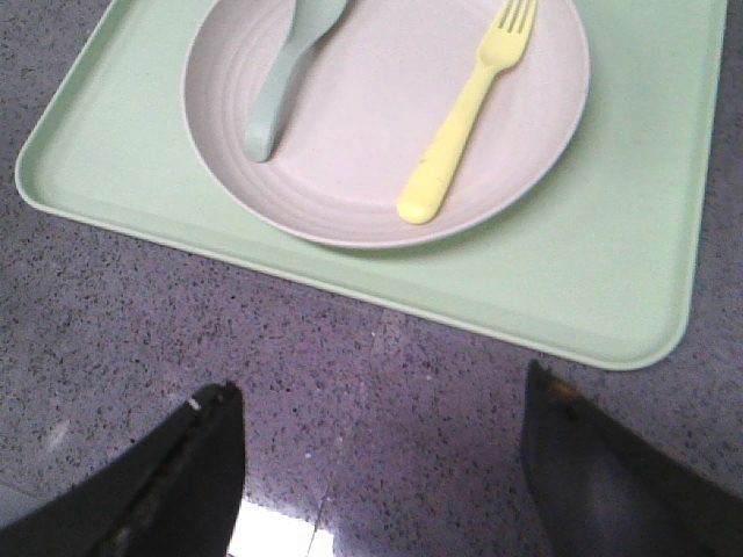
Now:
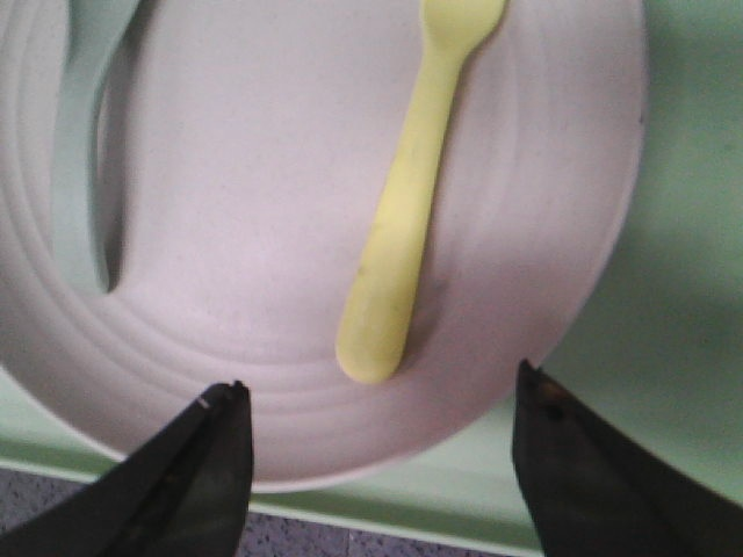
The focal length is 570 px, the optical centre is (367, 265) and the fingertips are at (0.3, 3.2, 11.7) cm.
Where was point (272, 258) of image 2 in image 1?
[366, 156]
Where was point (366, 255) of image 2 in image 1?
[426, 153]
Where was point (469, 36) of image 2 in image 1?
[501, 63]
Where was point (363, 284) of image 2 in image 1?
[422, 167]
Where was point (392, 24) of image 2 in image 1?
[460, 59]
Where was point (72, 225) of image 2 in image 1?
[262, 121]
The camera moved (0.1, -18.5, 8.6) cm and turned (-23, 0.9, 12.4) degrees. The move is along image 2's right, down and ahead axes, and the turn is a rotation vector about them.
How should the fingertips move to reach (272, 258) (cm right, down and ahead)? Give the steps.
Match in image 1: (366, 156)
Lens distortion: small
Corrected for the turn = (366, 156) rotated by (23, -0.9, -12.4) degrees = (300, -110)
Shift in y = -110 - 258 = -368 px
Pixels from centre = -110 - 265 = -375 px
Depth = (focal length * move down - pixels from centre * move ahead) / shift = (570 * (-18.5) - (-375) * 8.6) / (-368) = (-10545 - (-3225)) / (-368) = -7320 / (-368) = 19.9 cm
Right of the camera = (x - centre x) * depth / focal length = (272 - 367) * 19.9 / 570 = -3.3 cm
Down from the camera = (y - centre y) * depth / focal length = (258 - 265) * 19.9 / 570 = -0.2 cm
From the fingertips = (right, down, depth) - fingertips = (-3.3, -0.2, 19.9) - (0.3, 3.2, 11.7) = (-3.6, -3.4, 8.2) cm
Would closing now pinch that exact spot? no
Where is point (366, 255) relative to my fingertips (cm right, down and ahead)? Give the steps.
Match in image 1: (426, 153)
Lens distortion: small
Corrected for the turn = (426, 153) rotated by (23, -0.9, -12.4) degrees = (369, -131)
Shift in y = -131 - 255 = -386 px
Pixels from centre = -131 - 265 = -396 px
Depth = (focal length * move down - pixels from centre * move ahead) / shift = (570 * (-18.5) - (-396) * 8.6) / (-386) = (-10545 - (-3405.6)) / (-386) = -7139.4 / (-386) = 18.5 cm
Right of the camera = (x - centre x) * depth / focal length = (366 - 367) * 18.5 / 570 = 0.0 cm
Down from the camera = (y - centre y) * depth / focal length = (255 - 265) * 18.5 / 570 = -0.3 cm
From the fingertips = (right, down, depth) - fingertips = (0.0, -0.3, 18.5) - (0.3, 3.2, 11.7) = (-0.3, -3.5, 6.8) cm
Would closing now pinch that exact spot? no
